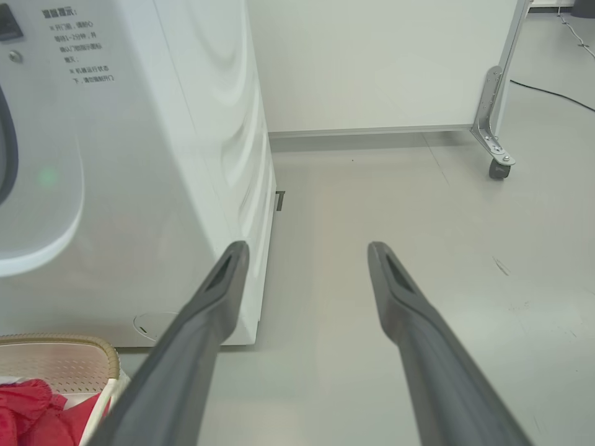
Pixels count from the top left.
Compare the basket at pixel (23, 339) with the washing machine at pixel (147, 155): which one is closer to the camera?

The washing machine.

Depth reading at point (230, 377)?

Roughly 0.456 m.

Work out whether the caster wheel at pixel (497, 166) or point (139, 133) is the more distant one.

The caster wheel at pixel (497, 166).

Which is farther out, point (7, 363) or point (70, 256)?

Point (7, 363).

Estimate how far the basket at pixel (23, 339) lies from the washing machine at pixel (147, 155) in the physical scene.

Roughly 0.328 m.

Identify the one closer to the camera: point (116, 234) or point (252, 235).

Point (116, 234).

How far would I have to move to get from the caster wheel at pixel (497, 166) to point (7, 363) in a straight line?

Roughly 1.022 m.

